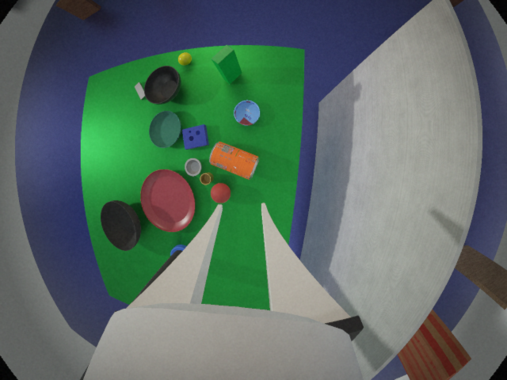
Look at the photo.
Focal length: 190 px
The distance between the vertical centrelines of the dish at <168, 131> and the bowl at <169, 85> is 5 inches.
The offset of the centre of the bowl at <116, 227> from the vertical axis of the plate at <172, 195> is 8 inches.
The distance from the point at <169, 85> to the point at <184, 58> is 4 inches.
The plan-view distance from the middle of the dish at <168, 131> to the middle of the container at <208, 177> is 8 inches.
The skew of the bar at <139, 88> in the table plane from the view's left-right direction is 57°.
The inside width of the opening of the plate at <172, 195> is 8 inches.
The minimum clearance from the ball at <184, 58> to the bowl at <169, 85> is 1 inch.
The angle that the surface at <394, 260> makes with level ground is 90°.
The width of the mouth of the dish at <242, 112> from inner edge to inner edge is 3 inches.
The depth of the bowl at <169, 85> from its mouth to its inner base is 2 inches.
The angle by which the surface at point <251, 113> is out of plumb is 90°.
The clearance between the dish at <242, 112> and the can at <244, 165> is 3 inches.
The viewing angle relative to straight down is 12°.
